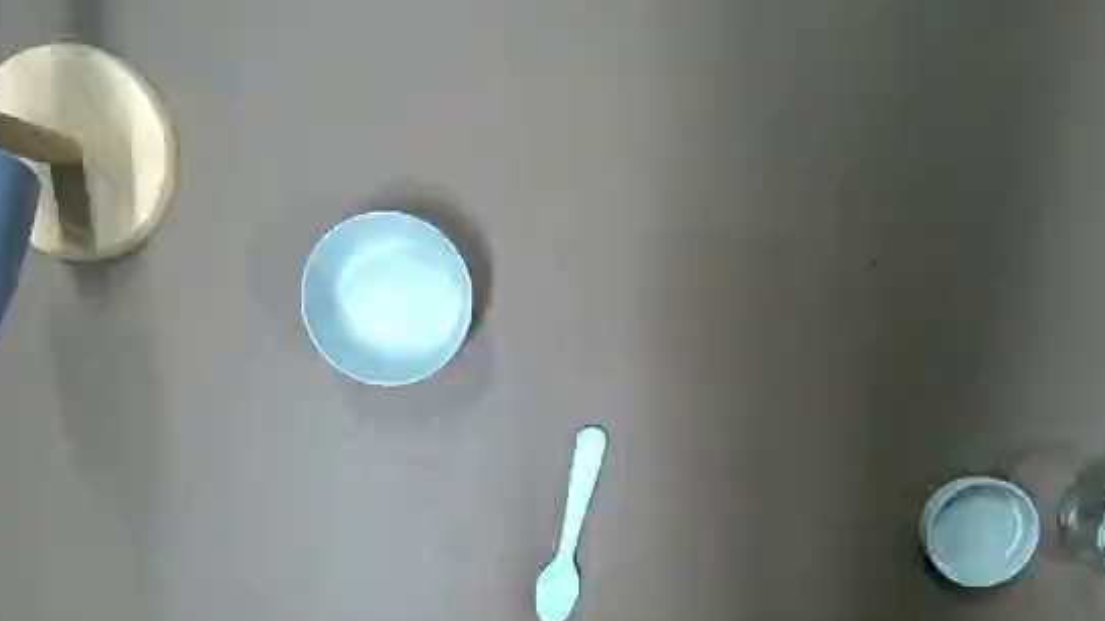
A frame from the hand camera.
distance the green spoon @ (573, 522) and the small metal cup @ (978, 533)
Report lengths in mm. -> 310mm.
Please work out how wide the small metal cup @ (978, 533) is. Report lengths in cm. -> 9.2cm.
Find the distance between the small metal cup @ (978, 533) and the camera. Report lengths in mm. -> 597mm.
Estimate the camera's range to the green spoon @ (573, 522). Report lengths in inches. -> 24.0in.
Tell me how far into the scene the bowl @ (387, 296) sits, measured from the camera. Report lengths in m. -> 0.580m.
